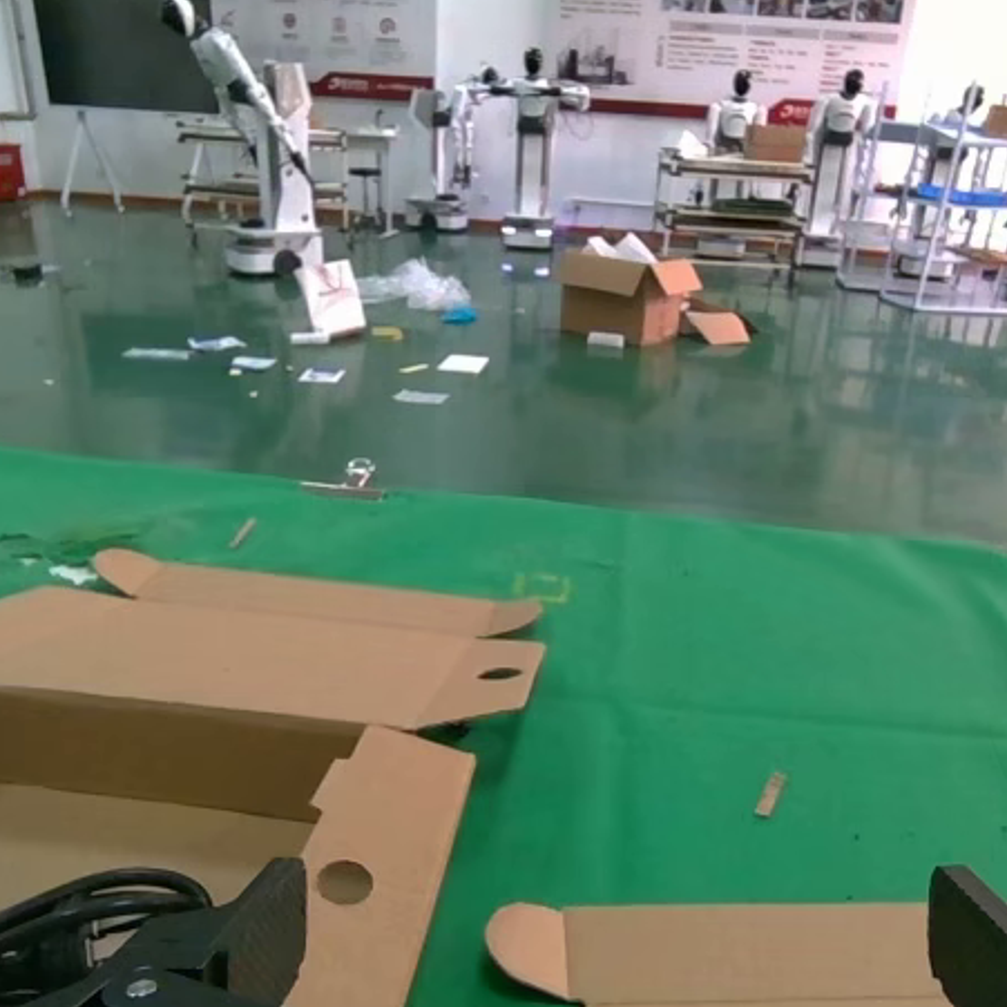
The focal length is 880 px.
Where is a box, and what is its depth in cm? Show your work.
Location: (621, 298)
Edges: (564, 294), (682, 304)
Size in the image = sqrt((682 - 564)**2 + (304 - 294)**2) = 118 px
Actual size ~ 55.7 cm
Depth = focal length * actual size / size in the image = 880 * 55.7 / 118 = 415.4 cm
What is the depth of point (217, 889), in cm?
36.9
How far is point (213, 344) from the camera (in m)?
3.630
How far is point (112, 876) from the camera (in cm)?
32.5
